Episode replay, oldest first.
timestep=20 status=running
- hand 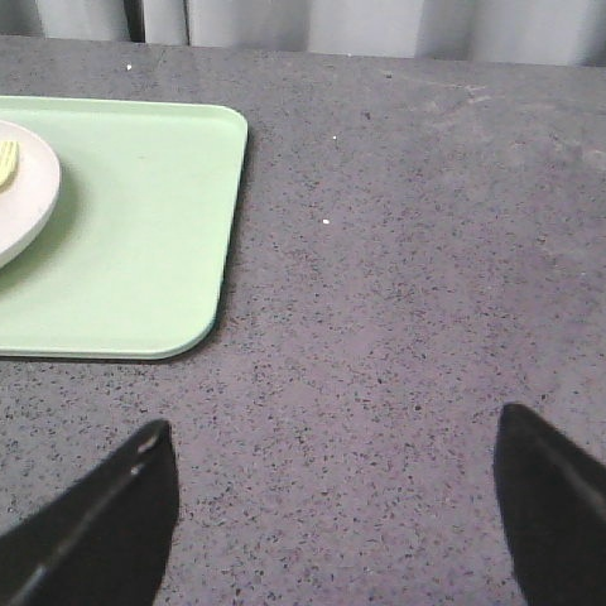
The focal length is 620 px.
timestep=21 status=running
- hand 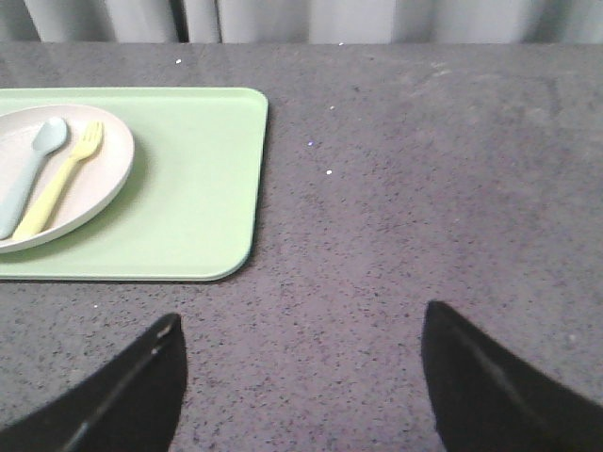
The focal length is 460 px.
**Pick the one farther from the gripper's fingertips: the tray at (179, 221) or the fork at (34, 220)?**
fork

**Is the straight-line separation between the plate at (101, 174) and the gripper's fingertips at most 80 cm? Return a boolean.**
true

